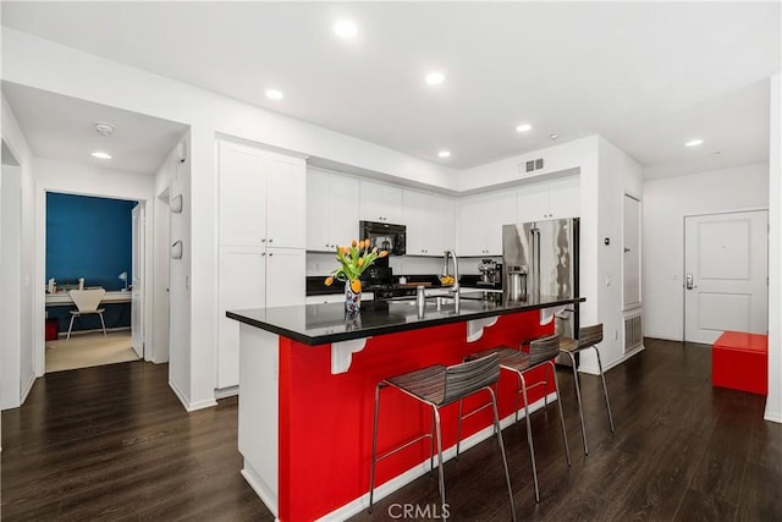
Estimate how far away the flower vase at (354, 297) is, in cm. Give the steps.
Endpoints: (353, 280), (353, 314)
Physical span ≈ 19.6 cm
Span in the image = 314 - 280 = 34 px
Focal length ≈ 360 px
Distance from the camera = focal length * physical span / span in the image = 360 * 19.6 / 34 = 207.5 cm
